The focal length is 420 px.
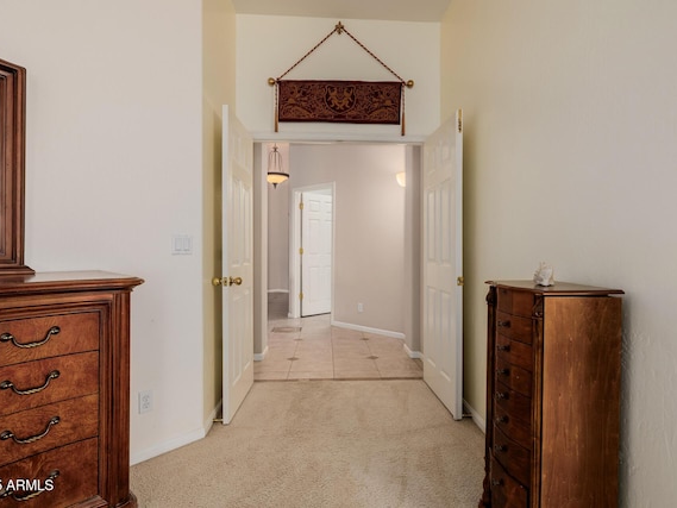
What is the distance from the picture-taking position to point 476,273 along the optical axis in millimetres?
2771

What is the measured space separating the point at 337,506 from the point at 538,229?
155 centimetres

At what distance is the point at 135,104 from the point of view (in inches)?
89.4

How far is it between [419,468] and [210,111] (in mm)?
2369

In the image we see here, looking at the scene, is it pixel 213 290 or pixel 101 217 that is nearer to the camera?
pixel 101 217

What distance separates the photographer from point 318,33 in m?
3.42

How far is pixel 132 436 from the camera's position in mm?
2224

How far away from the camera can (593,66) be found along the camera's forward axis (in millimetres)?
1572

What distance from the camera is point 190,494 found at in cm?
194

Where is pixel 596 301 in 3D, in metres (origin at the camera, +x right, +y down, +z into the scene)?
(0.84, 0.16, 1.35)

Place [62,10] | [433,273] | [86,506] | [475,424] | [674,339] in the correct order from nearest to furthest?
1. [674,339]
2. [86,506]
3. [62,10]
4. [475,424]
5. [433,273]

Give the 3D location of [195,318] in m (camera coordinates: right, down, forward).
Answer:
(-0.82, 0.37, 2.45)

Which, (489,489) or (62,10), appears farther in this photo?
(62,10)

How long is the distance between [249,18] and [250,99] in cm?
65

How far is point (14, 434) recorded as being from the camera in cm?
146

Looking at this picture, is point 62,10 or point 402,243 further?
point 402,243

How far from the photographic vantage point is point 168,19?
2.35 m

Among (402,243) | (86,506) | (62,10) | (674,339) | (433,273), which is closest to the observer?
(674,339)

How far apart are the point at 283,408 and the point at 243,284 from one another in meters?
0.92

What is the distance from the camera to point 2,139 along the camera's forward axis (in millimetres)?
1916

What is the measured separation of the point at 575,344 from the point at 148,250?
80.7 inches

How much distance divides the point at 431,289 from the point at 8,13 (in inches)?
116

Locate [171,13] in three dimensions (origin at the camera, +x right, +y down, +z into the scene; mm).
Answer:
(-920, -1330, 2356)
